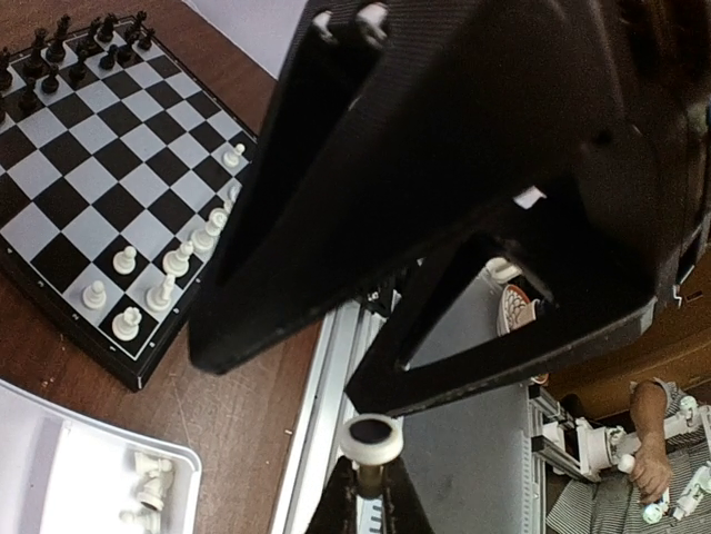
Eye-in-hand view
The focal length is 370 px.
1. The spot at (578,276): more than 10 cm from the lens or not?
no
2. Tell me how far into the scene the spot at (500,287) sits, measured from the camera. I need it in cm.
74.7 cm
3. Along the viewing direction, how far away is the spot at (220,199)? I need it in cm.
30.6 cm
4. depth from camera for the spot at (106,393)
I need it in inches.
7.6 in
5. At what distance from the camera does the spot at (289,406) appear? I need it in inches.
11.7 in
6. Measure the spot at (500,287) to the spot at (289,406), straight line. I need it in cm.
57.4 cm
